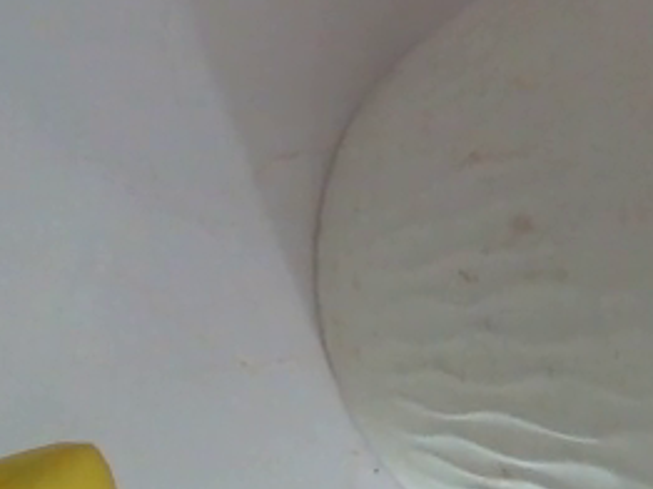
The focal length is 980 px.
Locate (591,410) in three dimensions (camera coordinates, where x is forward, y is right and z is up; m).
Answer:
(0.207, 0.056, -0.035)

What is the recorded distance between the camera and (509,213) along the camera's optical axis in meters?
0.226

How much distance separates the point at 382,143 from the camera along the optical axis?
0.320 meters

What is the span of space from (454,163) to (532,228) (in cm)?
4.6

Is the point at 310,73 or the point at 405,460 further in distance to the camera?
the point at 310,73

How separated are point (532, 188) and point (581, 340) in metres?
0.036

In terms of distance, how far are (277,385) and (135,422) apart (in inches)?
1.87

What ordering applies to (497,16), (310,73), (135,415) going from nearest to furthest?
(497,16) < (135,415) < (310,73)

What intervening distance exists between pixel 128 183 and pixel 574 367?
0.600 feet

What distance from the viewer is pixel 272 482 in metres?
0.349

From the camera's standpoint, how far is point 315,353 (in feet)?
1.180

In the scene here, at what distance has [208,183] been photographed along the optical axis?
35.1 cm

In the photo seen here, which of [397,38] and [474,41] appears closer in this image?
[474,41]

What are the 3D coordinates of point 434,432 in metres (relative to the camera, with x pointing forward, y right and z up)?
(0.295, 0.033, -0.055)

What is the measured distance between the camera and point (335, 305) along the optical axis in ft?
1.129

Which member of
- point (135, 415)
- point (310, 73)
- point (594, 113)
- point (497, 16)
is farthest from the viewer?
point (310, 73)

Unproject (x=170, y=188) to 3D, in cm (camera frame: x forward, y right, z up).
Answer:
(34.6, -5.1, 2.0)

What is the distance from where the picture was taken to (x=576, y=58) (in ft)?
0.668

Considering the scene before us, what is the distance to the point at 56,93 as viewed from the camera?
0.335 m

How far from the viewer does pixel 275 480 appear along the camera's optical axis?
0.350 m

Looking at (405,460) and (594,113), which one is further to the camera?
(405,460)

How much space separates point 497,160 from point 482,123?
15 millimetres

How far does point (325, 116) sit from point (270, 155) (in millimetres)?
27
